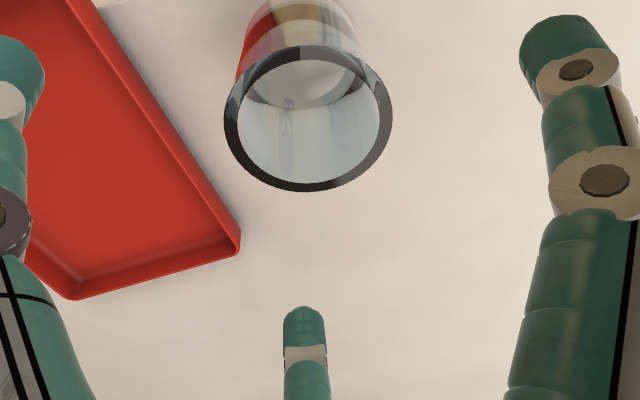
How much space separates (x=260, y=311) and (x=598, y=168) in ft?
1.314

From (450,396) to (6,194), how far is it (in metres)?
0.647

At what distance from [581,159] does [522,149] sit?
281mm

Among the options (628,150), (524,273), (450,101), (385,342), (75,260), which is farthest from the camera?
(385,342)

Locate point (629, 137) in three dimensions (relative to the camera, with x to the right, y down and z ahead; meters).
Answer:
(0.048, -0.010, 0.067)

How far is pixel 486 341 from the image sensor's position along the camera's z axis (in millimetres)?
508

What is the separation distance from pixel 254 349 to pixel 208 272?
14.0cm

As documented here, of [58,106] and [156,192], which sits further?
[156,192]

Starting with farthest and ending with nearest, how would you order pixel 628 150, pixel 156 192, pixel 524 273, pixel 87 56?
pixel 524 273 > pixel 156 192 > pixel 87 56 > pixel 628 150

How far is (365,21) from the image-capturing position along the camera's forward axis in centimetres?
25.1

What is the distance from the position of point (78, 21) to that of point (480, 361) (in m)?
0.544

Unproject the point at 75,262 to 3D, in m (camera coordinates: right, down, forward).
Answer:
(-0.206, 0.053, 0.361)

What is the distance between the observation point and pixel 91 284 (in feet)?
1.202

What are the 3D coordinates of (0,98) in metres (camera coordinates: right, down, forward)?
(-0.057, -0.018, 0.076)

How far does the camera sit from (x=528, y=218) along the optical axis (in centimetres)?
37.3

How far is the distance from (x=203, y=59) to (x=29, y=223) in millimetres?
217

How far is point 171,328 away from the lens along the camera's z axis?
0.440 m

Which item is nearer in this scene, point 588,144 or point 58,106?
point 588,144

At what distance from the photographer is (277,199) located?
0.336 meters

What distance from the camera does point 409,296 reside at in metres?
0.436

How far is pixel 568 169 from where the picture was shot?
0.067 m

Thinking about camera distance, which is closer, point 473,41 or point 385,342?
point 473,41

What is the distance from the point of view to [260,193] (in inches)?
13.02
